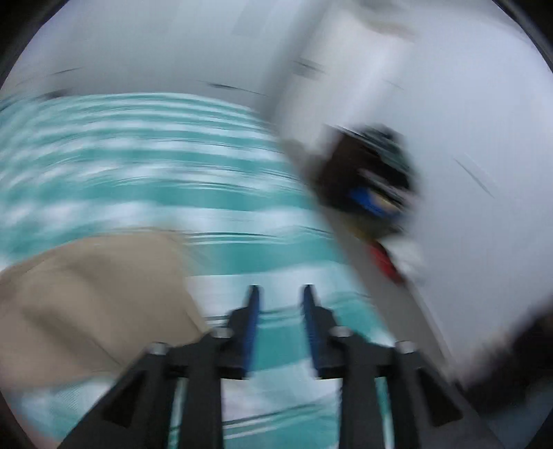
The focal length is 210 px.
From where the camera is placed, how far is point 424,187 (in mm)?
1243

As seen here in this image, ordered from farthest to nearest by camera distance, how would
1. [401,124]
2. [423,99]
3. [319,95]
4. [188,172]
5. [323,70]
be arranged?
[319,95] > [323,70] > [401,124] > [423,99] > [188,172]

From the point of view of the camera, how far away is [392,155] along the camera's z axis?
4.143 ft

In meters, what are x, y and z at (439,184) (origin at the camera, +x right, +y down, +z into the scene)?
(1.105, -0.362, 1.138)

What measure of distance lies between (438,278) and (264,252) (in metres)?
1.374

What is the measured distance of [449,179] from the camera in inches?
41.72

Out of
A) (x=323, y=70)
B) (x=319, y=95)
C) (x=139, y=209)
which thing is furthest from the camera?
(x=319, y=95)

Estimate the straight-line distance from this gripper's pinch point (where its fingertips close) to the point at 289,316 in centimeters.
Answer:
21.7

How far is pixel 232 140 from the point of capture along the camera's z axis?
648 mm

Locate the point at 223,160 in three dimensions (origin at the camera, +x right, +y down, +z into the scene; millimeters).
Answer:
(-158, -215, 555)

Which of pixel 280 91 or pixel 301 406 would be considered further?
pixel 280 91

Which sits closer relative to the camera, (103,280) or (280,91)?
(103,280)

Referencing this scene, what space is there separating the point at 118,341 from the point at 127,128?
0.665 m

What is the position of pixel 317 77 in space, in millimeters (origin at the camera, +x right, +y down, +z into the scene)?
(396, -1710, 1775)

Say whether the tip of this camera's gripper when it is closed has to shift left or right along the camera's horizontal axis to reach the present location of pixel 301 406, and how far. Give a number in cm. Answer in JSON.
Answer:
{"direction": "right", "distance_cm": 2.9}

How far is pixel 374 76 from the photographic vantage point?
59.56 inches

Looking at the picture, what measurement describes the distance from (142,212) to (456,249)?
5.185 feet

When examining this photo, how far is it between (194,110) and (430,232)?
1586mm

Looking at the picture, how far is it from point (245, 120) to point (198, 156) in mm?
410

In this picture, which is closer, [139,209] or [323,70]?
[139,209]

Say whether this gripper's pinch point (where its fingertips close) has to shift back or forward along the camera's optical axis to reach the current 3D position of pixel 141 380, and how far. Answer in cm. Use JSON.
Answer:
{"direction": "back", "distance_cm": 7.6}

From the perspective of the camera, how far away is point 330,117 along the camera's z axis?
223.6 centimetres

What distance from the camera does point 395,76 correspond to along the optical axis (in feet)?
4.297

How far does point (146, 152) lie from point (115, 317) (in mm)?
440

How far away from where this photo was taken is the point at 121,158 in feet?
1.368

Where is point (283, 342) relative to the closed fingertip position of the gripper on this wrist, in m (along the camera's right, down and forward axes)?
(0.005, 0.124, 0.166)

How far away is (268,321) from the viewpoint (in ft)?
1.019
